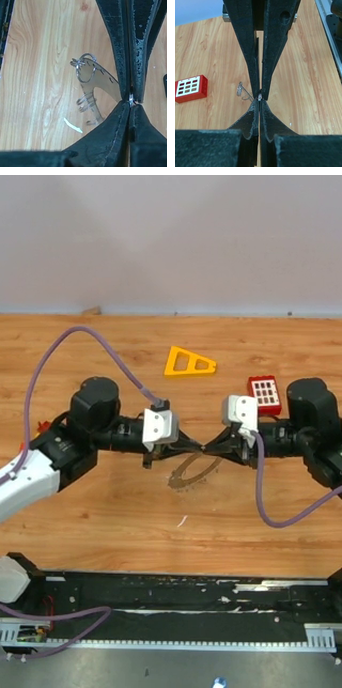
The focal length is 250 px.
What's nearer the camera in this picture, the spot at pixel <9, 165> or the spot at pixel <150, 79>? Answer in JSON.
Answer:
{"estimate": "spot at pixel <9, 165>"}
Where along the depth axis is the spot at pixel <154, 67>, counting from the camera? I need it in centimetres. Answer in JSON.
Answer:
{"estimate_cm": 40.6}
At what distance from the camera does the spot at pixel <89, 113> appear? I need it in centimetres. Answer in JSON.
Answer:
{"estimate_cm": 38.2}
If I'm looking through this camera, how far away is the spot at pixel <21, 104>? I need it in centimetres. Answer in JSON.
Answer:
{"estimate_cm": 38.8}
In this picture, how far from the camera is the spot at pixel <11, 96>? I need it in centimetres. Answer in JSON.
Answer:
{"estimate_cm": 39.2}
